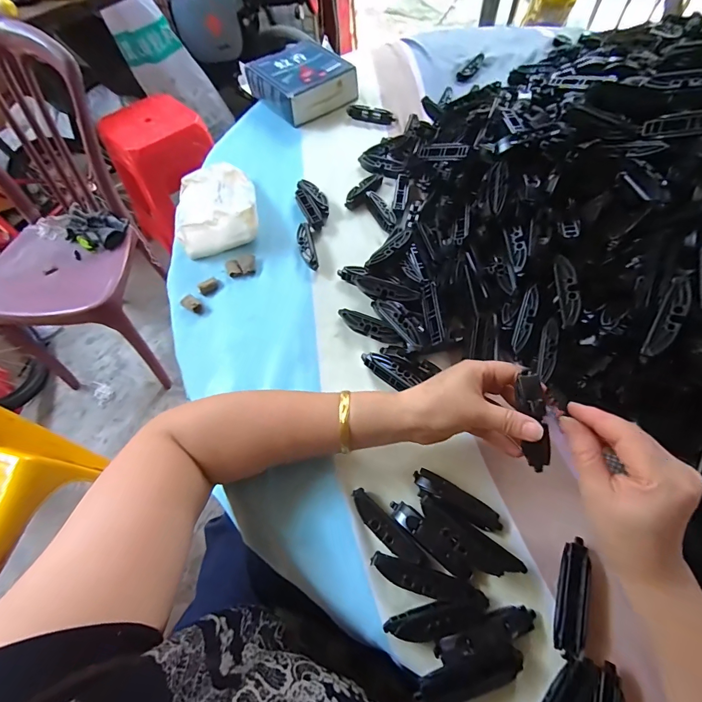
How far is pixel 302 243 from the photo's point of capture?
0.483m

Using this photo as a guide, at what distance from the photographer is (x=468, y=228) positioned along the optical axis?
0.438 m

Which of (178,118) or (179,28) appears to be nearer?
(178,118)

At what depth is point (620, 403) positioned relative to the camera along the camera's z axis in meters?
0.346

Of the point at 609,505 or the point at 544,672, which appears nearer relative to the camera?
the point at 609,505

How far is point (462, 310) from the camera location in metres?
0.415

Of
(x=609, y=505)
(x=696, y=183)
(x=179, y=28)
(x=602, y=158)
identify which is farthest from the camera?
(x=179, y=28)

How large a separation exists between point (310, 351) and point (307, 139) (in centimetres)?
41.8

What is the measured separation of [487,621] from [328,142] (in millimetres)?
662

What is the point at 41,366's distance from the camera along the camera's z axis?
1.463 meters

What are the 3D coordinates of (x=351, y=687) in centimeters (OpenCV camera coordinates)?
(0.0, 25.0, 27.9)

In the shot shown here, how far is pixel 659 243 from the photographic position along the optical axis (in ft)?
1.106

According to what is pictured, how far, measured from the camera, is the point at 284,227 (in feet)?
1.708

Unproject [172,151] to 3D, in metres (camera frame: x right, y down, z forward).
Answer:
(-0.633, -0.708, 1.334)

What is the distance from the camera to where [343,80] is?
63.7 centimetres

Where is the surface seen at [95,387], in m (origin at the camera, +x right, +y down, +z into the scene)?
(-0.947, 0.134, 1.393)

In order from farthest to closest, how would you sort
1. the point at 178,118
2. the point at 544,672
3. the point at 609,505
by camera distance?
1. the point at 178,118
2. the point at 544,672
3. the point at 609,505

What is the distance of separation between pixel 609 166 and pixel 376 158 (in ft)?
1.002

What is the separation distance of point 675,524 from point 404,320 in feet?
0.834

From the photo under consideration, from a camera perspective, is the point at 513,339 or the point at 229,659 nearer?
the point at 229,659

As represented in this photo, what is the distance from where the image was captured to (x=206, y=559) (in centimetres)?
43.5

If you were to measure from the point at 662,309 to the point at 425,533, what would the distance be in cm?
28.2

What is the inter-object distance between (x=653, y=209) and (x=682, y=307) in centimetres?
10.0
